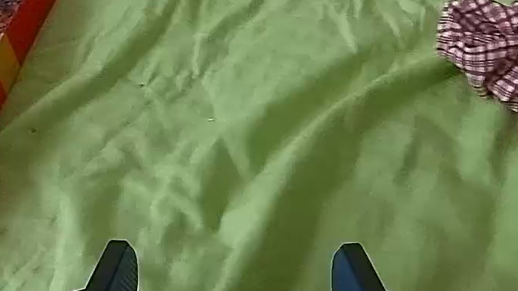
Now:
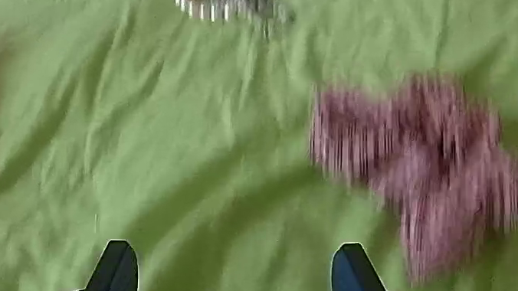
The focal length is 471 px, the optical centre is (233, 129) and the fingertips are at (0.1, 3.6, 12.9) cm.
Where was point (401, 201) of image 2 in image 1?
out of view
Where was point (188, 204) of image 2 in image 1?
[312, 105]
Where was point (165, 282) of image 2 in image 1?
[301, 171]
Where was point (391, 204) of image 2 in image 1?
[515, 107]
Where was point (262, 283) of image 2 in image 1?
[398, 176]
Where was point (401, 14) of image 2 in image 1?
out of view
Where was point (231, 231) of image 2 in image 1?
[364, 125]
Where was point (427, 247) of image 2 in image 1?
out of view
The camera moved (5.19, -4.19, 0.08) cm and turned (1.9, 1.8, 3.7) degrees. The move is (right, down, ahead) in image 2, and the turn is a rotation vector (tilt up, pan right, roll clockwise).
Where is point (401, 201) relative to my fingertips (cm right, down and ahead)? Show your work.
Match in image 1: out of view, so can't triangulate
Estimated depth: about 17.7 cm
Right of the camera: about 6.7 cm
Down from the camera: about 2.9 cm
From the fingertips = (right, down, depth) - fingertips = (6.7, 2.9, 17.7) - (0.1, 3.6, 12.9) = (6.6, -0.7, 4.8) cm
Between the fingers? no
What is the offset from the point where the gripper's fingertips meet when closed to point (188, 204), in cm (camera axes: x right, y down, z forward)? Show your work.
Match in image 1: (312, 105)
Lens distortion: small
Without the rotation = (312, 105) rotated by (-1.9, -1.8, -3.7) degrees = (296, 116)
Parallax in x = 296 - 188 = 108 px
Pixels from centre = 296 - 233 = 63 px
Depth = (focal length * move right - pixels from centre * move ahead) / parallax = (471 * 5.19 - 63 * 0.08) / 108 = (2444.49 - 5.04) / 108 = 2439.45 / 108 = 22.6 cm
Right of the camera = (x - centre x) * depth / focal length = (188 - 233) * 22.6 / 471 = -2.2 cm
Down from the camera = (y - centre y) * depth / focal length = (204 - 129) * 22.6 / 471 = 3.6 cm
From the fingertips = (right, down, depth) - fingertips = (-2.2, 3.6, 22.6) - (0.1, 3.6, 12.9) = (-2.3, 0.0, 9.7) cm
Between the fingers? no
